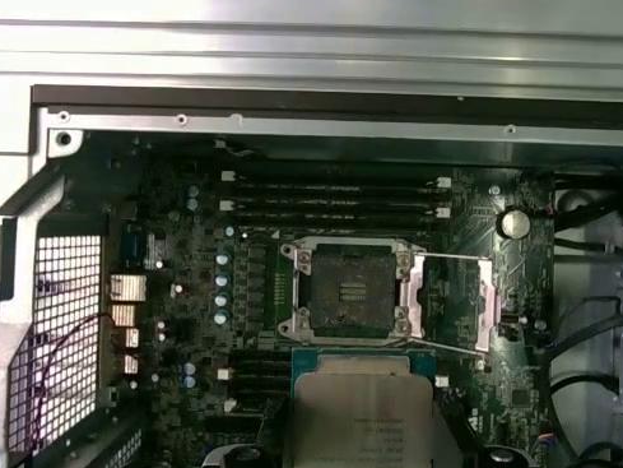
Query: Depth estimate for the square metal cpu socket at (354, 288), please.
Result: 14.1 inches
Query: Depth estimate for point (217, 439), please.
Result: 14.3 inches
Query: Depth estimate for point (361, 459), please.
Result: 6.1 inches
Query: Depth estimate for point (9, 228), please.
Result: 9.2 inches
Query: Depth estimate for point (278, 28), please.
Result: 15.1 inches
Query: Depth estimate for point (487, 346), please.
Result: 12.1 inches
